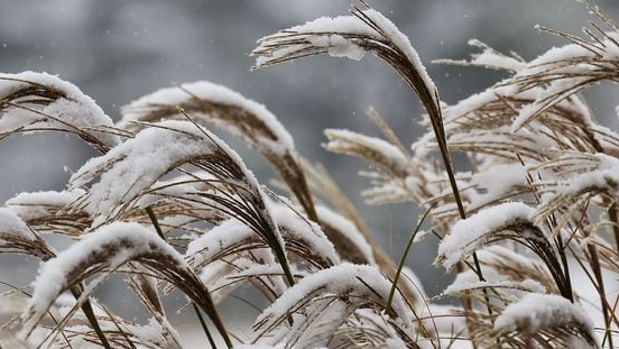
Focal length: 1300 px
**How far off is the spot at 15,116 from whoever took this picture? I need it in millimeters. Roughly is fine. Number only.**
1174

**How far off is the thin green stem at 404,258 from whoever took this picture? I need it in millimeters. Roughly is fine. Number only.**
1116

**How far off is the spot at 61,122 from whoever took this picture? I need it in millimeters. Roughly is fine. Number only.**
1156

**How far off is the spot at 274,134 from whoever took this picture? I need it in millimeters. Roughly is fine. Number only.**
1457

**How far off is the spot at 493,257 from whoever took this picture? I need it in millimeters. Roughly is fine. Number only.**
1469

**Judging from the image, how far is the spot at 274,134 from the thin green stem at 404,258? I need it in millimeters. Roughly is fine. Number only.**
372

